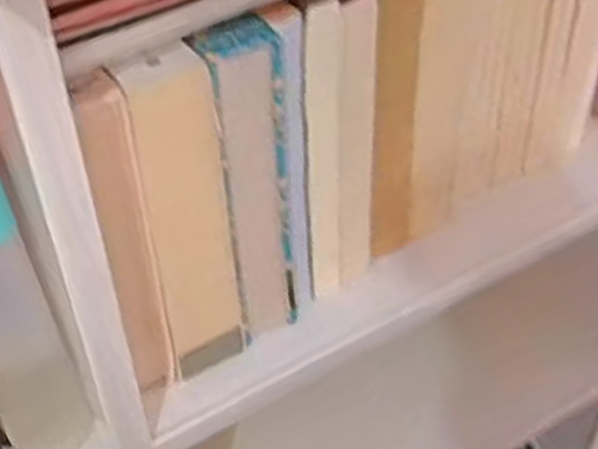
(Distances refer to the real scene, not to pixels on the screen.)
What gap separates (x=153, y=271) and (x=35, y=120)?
0.129 m

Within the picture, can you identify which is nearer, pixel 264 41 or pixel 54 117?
pixel 54 117

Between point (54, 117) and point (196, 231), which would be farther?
point (196, 231)

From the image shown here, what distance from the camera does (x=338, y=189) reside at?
45.7 cm

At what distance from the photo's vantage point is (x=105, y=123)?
1.130 feet

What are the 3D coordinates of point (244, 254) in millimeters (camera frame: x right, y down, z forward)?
(-28, 15, 433)

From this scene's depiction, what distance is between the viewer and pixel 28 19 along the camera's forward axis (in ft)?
0.901

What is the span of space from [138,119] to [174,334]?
0.125 meters

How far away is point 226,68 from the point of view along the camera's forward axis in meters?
0.368

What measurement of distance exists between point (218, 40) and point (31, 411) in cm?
19.4

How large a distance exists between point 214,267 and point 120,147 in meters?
0.092

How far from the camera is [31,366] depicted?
39.9cm

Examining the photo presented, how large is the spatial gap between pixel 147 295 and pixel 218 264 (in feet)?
0.128

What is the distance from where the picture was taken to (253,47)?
14.54 inches

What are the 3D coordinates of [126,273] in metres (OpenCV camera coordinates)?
(-0.078, 0.022, 0.391)

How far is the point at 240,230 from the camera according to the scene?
1.391ft

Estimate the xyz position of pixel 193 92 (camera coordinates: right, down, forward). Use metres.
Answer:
(-0.044, -0.053, 0.363)

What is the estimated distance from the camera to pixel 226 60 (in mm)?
367

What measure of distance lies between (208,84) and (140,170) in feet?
0.148

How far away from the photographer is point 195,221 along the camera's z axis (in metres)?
0.404
